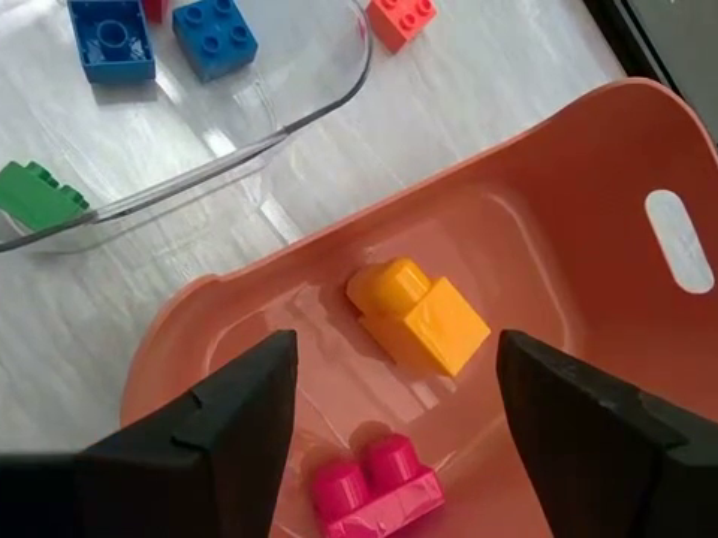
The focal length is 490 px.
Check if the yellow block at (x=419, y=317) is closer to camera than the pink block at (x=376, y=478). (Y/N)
Y

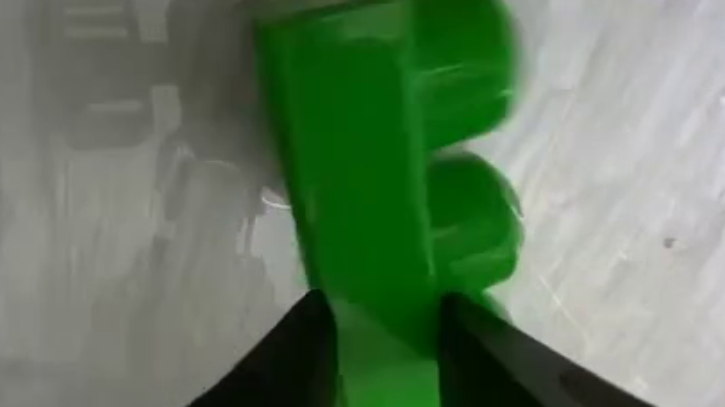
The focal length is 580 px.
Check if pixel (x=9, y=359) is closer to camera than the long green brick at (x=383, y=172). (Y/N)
N

